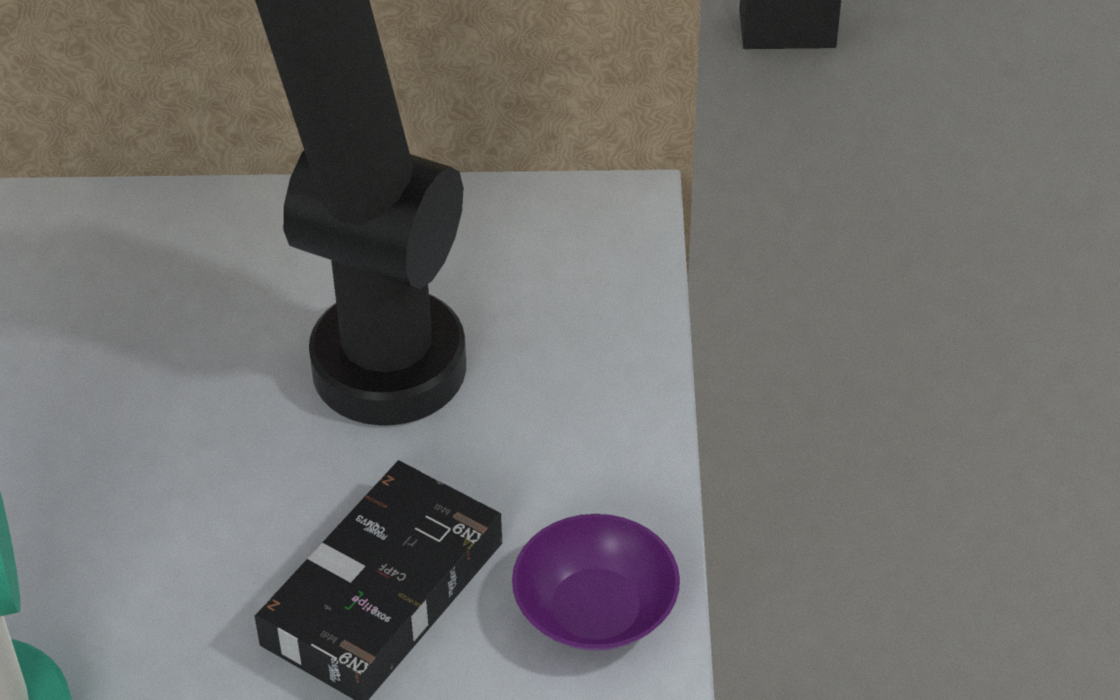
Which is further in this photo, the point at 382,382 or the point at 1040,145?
the point at 1040,145

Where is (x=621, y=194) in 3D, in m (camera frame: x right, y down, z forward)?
(0.049, -0.122, 1.794)

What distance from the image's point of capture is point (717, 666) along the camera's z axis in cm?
228.5

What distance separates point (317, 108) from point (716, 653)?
105.0 centimetres

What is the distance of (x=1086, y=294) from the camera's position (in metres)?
2.634

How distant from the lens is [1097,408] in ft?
8.250

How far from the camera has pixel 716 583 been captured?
2.356 meters

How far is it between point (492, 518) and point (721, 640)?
0.826 meters

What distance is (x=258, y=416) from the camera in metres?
1.640

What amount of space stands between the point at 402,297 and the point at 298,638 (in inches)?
9.99

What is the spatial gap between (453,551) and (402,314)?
0.585 feet

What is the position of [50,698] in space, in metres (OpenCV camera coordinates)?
(-0.321, 0.219, 1.433)

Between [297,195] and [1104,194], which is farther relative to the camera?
[1104,194]

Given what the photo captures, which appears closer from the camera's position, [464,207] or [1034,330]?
[464,207]

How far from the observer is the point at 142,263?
1746 mm

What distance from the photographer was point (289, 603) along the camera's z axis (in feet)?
4.864

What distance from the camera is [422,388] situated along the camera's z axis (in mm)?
1612

